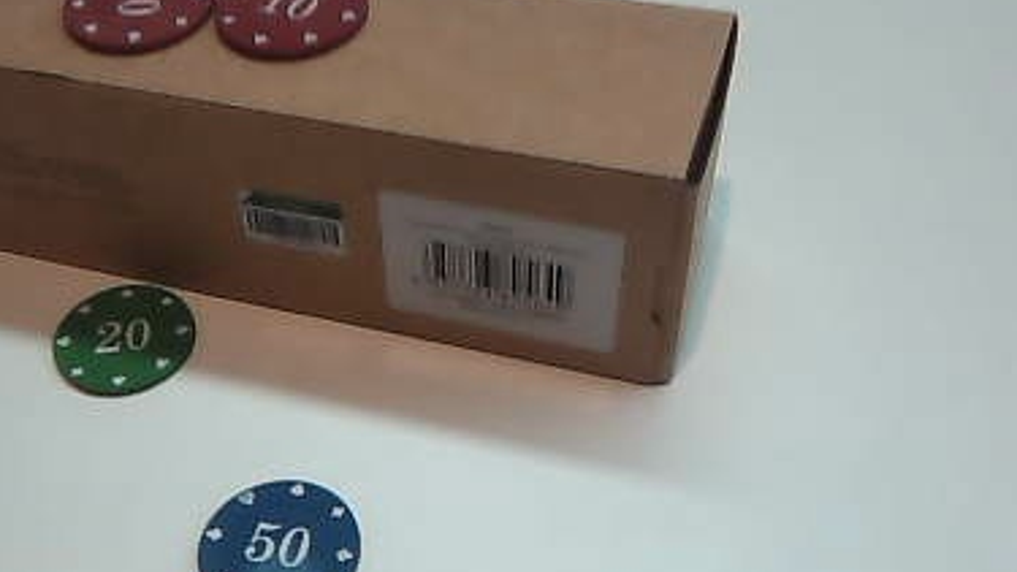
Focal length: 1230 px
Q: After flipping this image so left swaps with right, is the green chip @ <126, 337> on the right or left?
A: Right.
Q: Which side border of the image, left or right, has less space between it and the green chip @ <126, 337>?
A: Left.
